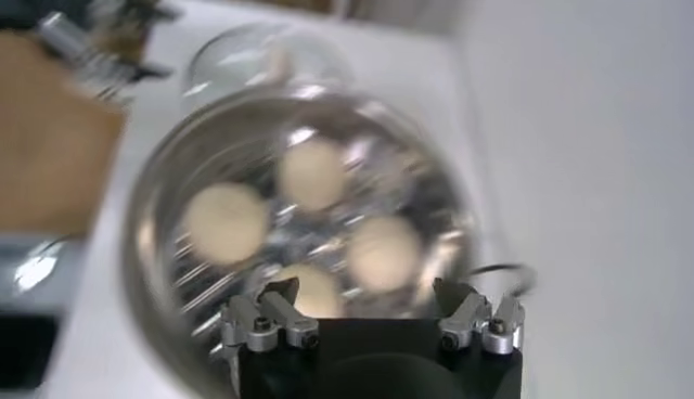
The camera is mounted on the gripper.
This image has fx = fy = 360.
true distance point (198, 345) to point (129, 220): 12.1 centimetres.
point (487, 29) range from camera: 69.5 centimetres.
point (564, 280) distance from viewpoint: 45.6 centimetres.
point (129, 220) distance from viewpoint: 28.0 centimetres.
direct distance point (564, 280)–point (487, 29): 50.0 centimetres.
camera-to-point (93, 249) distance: 45.8 centimetres.
